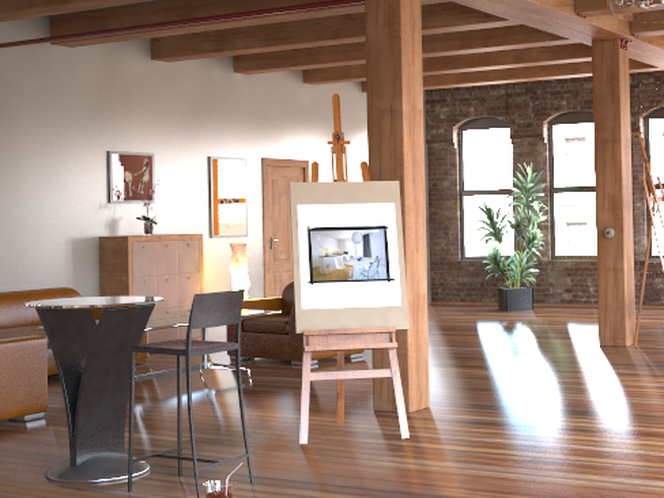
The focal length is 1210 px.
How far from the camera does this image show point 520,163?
17.7 meters

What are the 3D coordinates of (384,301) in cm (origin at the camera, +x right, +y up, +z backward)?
(33, -32, -744)

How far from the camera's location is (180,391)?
639 cm

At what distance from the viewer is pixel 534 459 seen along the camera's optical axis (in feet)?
21.5

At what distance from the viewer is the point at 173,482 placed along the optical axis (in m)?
6.28

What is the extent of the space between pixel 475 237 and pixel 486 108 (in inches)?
78.0

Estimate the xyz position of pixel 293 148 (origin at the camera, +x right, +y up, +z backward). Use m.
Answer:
(-0.49, 1.29, -15.52)

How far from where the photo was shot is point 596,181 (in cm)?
1202

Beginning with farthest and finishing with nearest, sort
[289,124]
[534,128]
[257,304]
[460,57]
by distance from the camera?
1. [534,128]
2. [289,124]
3. [460,57]
4. [257,304]

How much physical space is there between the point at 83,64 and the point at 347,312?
610 cm

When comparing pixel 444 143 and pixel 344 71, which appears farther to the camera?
pixel 444 143

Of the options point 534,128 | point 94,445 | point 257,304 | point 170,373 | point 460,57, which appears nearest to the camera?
point 94,445

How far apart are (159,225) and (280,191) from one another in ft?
7.73

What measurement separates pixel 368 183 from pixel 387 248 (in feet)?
1.44

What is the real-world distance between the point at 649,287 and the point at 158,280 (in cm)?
739

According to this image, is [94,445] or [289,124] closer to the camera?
[94,445]

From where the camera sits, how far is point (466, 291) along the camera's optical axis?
18266 mm

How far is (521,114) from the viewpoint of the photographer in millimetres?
17483

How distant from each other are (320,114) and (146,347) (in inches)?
406

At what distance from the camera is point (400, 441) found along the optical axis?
7.20m

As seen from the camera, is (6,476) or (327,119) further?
(327,119)

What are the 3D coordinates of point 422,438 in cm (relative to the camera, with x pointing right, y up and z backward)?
(55, -114, -727)

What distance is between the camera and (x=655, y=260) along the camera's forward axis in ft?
54.5
